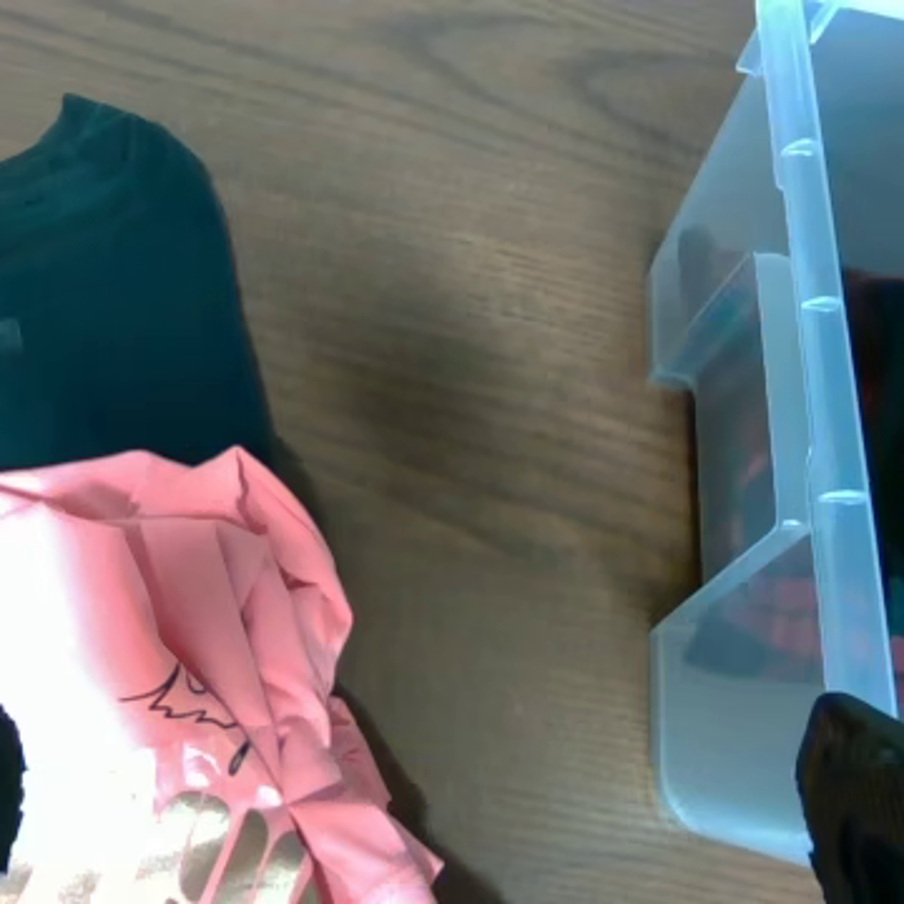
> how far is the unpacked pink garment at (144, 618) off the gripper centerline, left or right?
64 millimetres left, roughly.
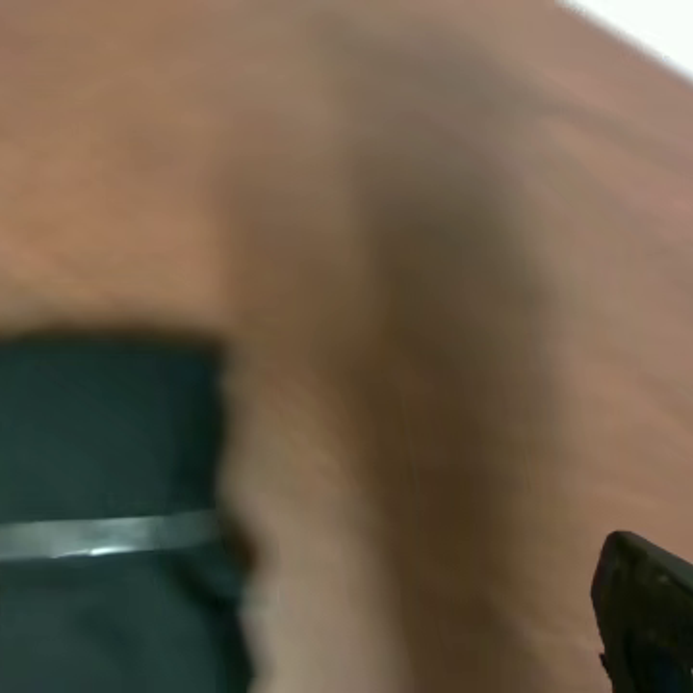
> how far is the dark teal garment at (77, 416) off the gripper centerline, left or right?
81 millimetres left, roughly.
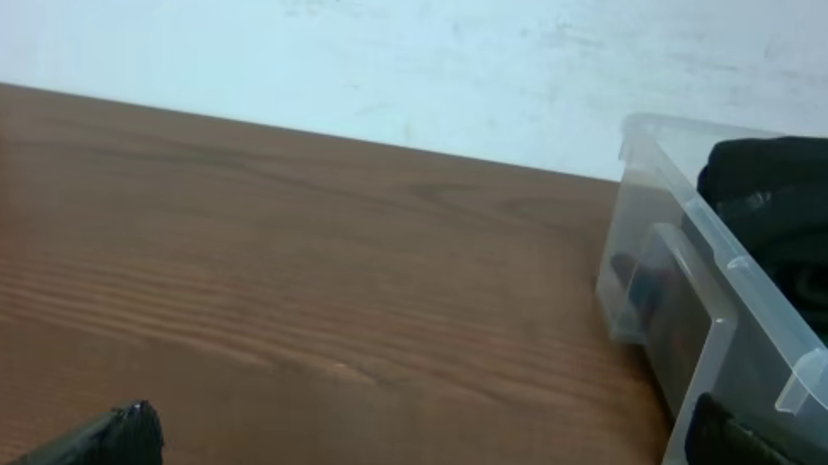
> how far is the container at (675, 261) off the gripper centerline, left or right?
143 millimetres right, roughly.
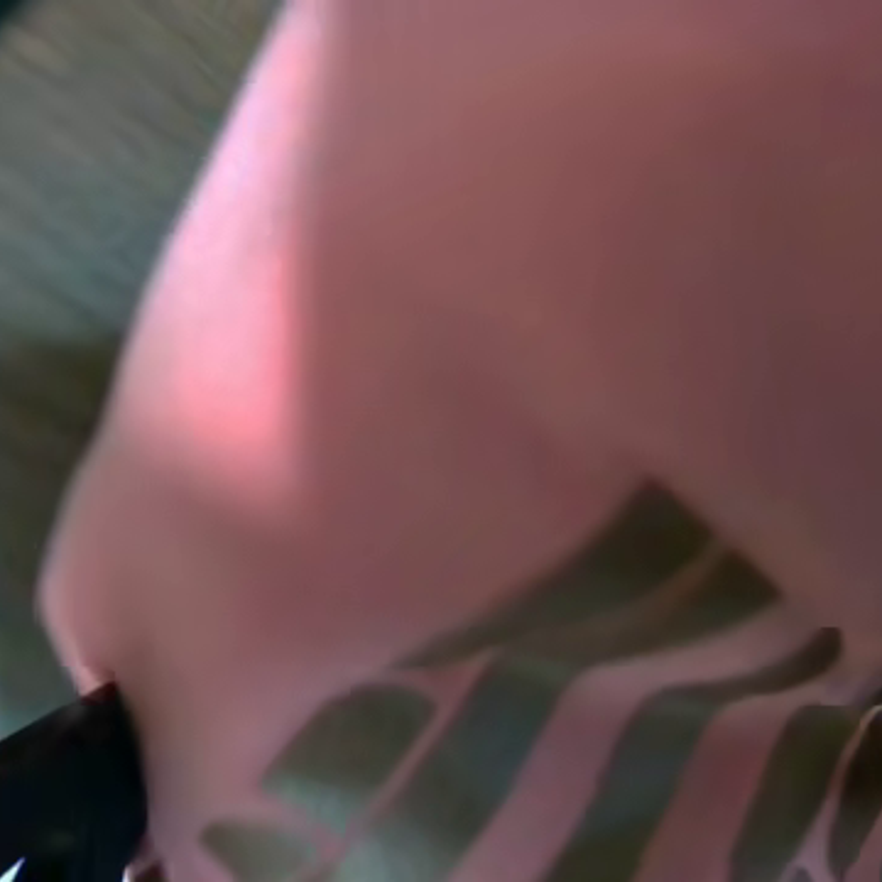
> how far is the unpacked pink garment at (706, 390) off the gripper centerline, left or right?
24 millimetres right, roughly.
